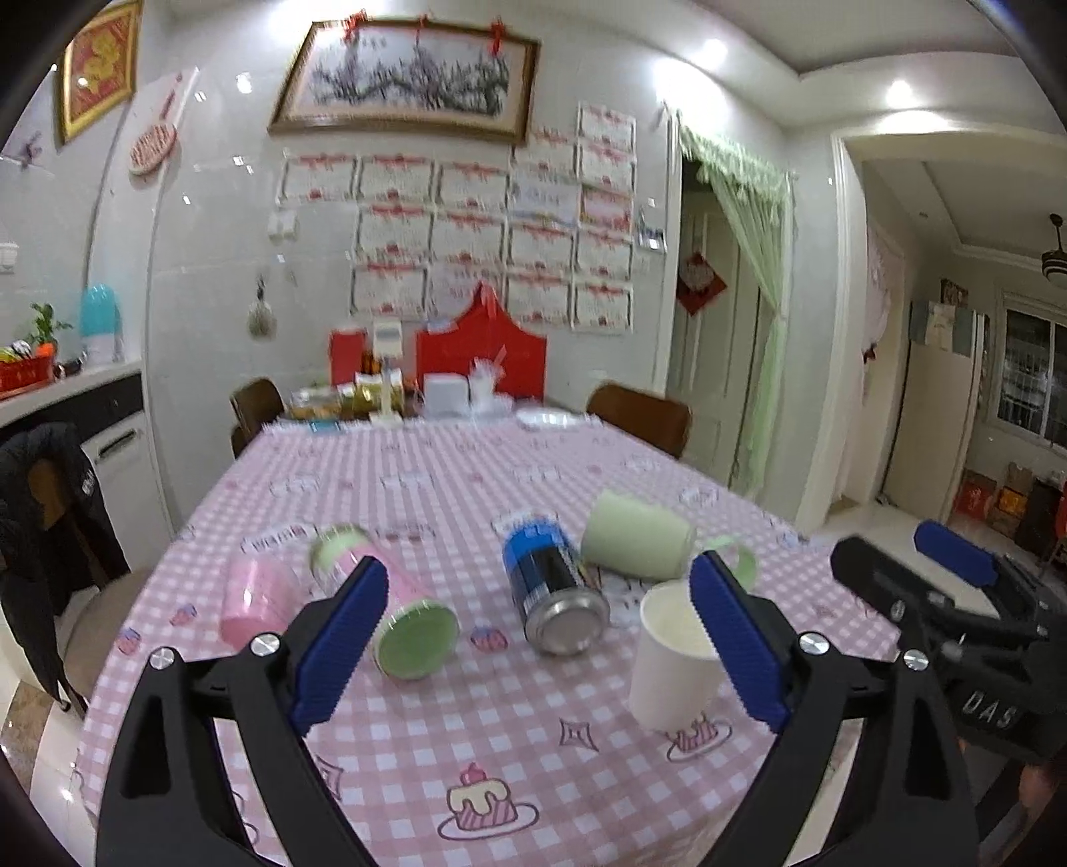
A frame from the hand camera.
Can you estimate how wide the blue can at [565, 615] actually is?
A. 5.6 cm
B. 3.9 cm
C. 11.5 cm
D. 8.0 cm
A
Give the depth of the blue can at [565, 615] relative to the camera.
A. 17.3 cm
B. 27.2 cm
B
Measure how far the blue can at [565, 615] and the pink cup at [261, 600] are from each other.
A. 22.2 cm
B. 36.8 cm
A
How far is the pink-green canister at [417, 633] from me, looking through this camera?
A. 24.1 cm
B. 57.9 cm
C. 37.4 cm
A
